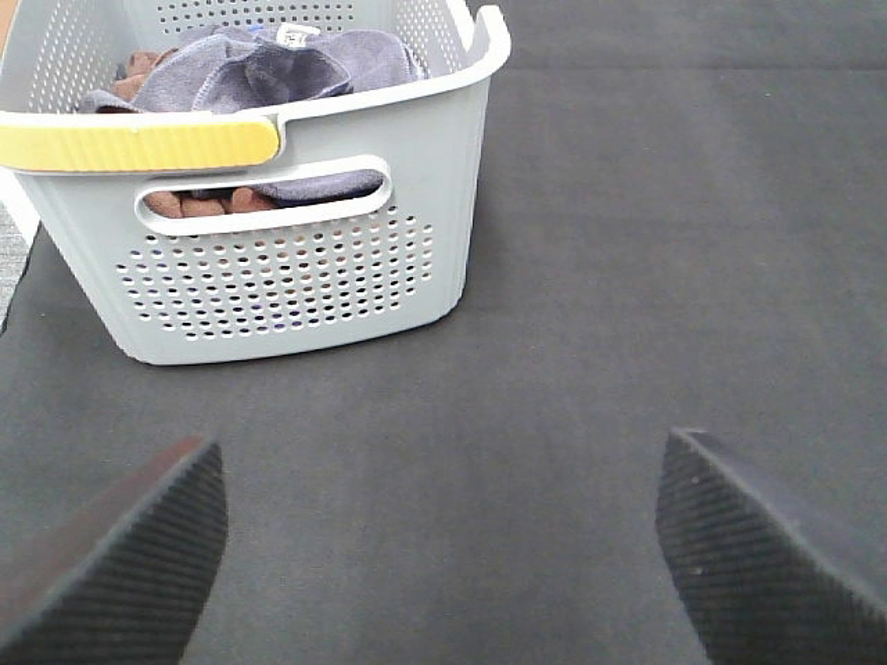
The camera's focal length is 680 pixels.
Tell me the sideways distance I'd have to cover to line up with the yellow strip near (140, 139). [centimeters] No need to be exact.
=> Left 12 centimeters.
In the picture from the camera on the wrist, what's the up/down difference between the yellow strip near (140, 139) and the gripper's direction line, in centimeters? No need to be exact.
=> Up 3 centimeters.
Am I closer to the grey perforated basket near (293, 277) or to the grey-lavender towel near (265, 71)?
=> The grey perforated basket.
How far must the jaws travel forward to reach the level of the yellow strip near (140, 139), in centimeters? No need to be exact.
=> 19 centimeters.
